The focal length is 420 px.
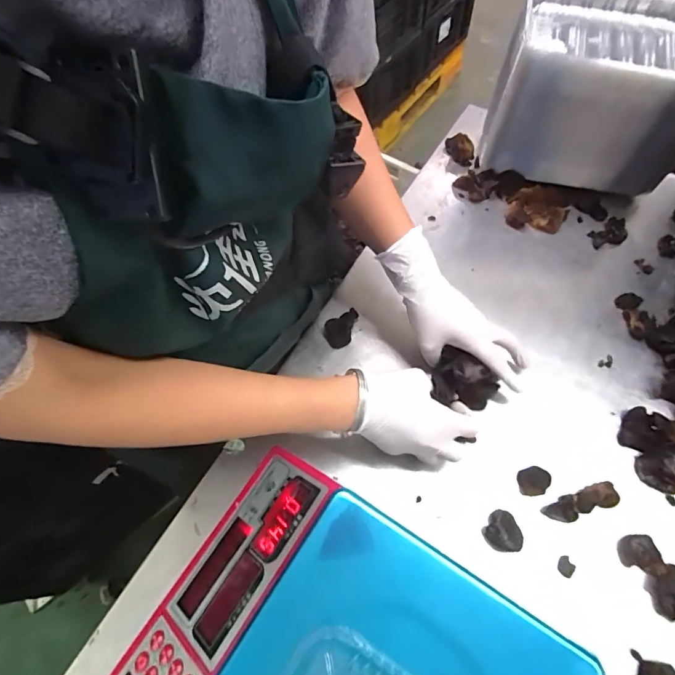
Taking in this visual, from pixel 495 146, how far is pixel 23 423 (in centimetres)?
60.3

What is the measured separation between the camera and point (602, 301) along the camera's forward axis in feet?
1.722

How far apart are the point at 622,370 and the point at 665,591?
224 millimetres

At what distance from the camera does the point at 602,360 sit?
1.582 ft

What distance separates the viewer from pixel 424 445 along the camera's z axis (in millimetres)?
378

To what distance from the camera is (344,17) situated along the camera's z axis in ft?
1.034

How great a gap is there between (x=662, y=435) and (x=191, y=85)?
50.7 cm

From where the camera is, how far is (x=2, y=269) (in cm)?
18.5

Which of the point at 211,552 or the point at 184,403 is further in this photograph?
the point at 211,552

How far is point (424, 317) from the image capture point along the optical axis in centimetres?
41.5

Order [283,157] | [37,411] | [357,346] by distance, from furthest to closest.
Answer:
1. [357,346]
2. [37,411]
3. [283,157]

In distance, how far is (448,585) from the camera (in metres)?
0.313

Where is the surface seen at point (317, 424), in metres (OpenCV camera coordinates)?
(-0.016, 0.073, 0.346)

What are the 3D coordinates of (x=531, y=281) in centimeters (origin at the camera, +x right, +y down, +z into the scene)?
(25.6, -7.2, 54.4)

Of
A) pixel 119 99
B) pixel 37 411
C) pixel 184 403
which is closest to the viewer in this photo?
pixel 119 99

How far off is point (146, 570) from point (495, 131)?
657mm

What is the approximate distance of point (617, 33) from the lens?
493 mm

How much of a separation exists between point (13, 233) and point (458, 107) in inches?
96.75

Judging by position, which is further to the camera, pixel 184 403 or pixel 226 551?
pixel 226 551

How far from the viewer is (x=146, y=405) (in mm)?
297

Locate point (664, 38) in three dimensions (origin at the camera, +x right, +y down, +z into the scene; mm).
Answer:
(388, -351, 497)

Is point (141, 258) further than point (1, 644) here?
No

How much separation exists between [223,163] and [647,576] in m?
0.504
